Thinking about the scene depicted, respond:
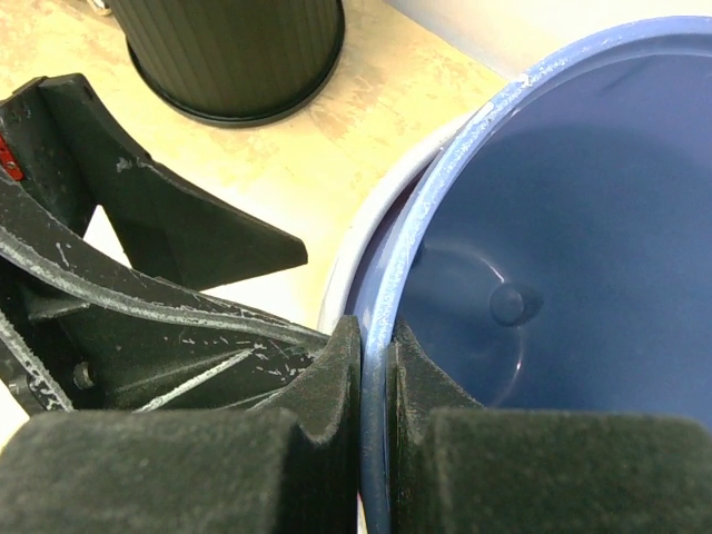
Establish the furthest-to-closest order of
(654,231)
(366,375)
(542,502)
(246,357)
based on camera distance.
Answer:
(654,231) > (246,357) > (366,375) > (542,502)

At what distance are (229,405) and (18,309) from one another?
0.07 metres

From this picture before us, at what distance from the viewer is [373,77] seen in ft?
1.78

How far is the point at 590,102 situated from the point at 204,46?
1.265ft

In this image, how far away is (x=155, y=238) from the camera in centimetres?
21.6

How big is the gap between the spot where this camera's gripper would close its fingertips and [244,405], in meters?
0.05

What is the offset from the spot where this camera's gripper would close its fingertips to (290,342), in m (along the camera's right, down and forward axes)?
(-0.028, 0.007, 0.014)

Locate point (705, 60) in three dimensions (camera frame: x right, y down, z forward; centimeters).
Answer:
(9.9, -5.9, 13.0)

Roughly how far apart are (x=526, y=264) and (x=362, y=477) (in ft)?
0.47

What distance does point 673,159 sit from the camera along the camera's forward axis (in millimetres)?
165

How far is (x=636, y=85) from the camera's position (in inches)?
5.55

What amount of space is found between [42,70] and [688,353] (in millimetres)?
640

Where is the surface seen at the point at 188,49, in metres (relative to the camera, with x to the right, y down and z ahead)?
(-0.152, -0.198, 0.444)

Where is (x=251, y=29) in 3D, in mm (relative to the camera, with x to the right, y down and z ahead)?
(-90, -207, 423)

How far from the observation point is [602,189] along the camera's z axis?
0.18 m

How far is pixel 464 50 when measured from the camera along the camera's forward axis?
55.2 centimetres

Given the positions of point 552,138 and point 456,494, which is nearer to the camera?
point 456,494

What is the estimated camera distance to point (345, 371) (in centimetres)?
9.8

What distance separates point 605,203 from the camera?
18.5 centimetres

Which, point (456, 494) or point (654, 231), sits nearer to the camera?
point (456, 494)

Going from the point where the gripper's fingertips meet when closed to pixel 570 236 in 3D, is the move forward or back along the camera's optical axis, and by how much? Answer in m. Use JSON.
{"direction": "forward", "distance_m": 0.049}

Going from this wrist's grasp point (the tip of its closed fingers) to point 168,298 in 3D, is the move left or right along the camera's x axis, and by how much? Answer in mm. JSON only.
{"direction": "left", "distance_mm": 60}

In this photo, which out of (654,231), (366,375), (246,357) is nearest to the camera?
(366,375)

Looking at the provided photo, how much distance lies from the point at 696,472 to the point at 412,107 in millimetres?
542

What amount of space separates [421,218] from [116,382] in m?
0.10

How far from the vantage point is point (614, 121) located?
0.16 metres

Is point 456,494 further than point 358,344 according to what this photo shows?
No
